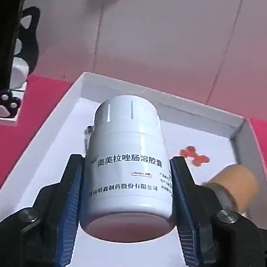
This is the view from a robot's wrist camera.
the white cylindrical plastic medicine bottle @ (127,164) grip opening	32 millimetres
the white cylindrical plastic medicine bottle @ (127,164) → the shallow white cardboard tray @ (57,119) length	239 millimetres
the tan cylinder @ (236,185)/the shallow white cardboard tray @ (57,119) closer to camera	The tan cylinder
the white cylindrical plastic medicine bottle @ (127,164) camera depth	96 millimetres
